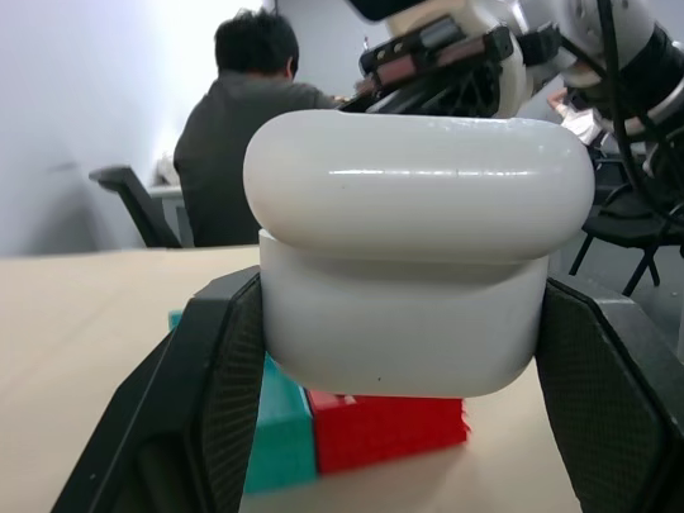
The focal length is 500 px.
- Tell me whether the point at (566,43) is closer to the camera than the point at (374,238).
1: Yes 2: No
- 2
- Which of these two is further from the camera: the point at (456,360), the point at (525,69)?
1: the point at (456,360) 2: the point at (525,69)
- 2
- Let me know the depth of the point at (290,300).
1: 188 mm 2: 409 mm 3: 87 mm
- 3
- Tell me how far it is between the point at (290,300) and the point at (333,332).
- 9 mm.
